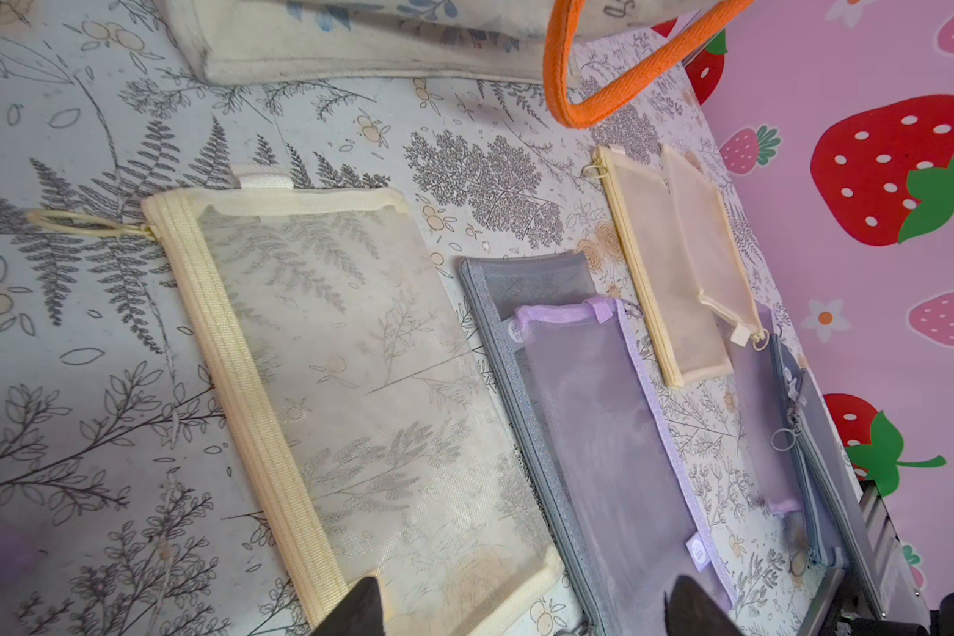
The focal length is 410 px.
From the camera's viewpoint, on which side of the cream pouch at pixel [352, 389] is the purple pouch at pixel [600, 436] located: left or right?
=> right
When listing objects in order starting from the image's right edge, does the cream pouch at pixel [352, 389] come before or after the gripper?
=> after
